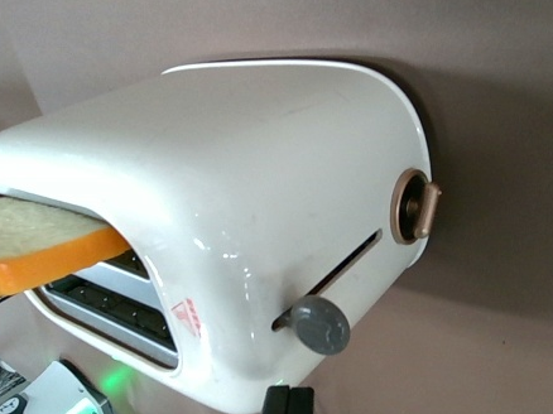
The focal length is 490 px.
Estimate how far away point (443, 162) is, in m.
0.278
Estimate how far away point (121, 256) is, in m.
0.233
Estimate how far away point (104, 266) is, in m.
0.230
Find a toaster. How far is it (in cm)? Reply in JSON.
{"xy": [264, 187], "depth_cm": 18.1}
